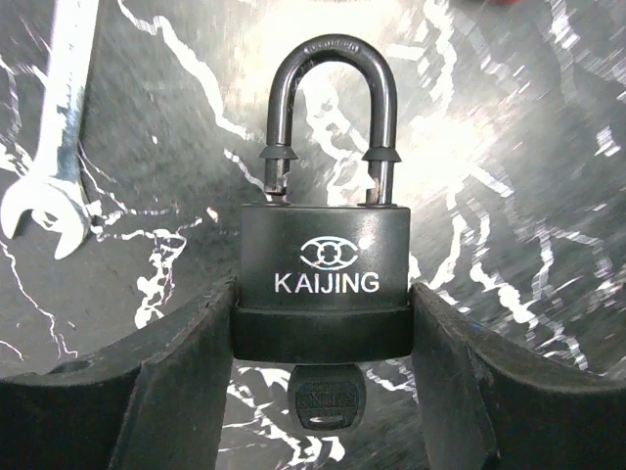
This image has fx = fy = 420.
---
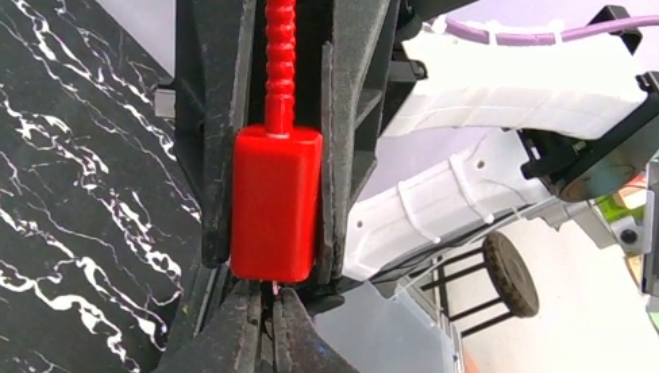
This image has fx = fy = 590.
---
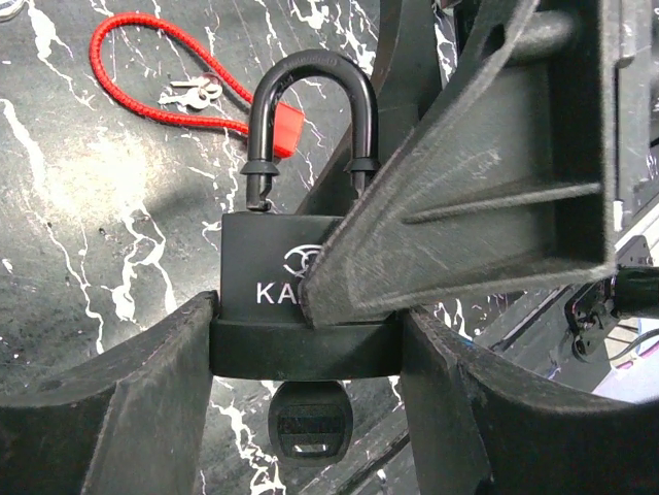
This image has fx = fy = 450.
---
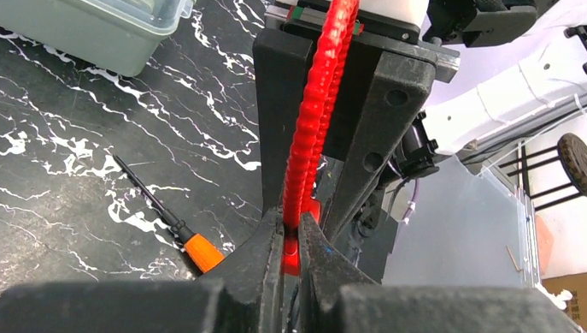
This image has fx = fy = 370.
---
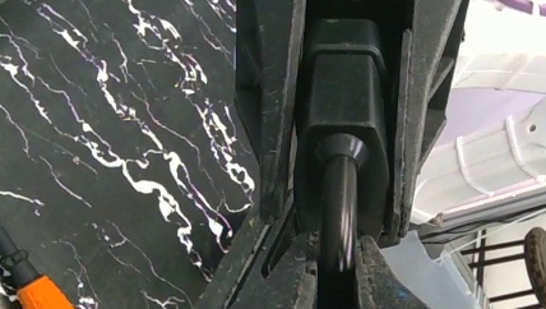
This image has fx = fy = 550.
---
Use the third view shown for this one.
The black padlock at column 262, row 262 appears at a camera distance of thirteen centimetres.
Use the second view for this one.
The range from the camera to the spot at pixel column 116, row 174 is fifty-eight centimetres.
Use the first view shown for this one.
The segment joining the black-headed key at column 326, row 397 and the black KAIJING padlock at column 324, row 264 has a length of four centimetres.
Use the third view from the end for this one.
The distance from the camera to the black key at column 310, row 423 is thirteen centimetres.
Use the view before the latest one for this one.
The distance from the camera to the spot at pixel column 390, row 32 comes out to fourteen centimetres.
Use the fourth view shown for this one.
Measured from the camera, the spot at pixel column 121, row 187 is thirty-nine centimetres away.
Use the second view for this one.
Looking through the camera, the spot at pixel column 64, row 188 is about fifty-one centimetres away.
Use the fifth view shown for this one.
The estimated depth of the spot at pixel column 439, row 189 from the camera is fifty-three centimetres.
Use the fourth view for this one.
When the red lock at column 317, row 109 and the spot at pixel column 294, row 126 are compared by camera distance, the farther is the spot at pixel column 294, row 126.
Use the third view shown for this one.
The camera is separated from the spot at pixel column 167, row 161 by twenty-eight centimetres.
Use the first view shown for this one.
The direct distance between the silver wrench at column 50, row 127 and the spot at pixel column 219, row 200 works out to eight centimetres.
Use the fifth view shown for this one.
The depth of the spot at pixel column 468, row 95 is eighty centimetres.
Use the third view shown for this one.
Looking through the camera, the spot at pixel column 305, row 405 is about thirteen centimetres away.
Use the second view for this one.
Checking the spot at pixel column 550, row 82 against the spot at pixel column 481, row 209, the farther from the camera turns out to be the spot at pixel column 481, row 209.
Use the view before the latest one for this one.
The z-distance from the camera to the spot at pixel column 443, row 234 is sixty-nine centimetres.
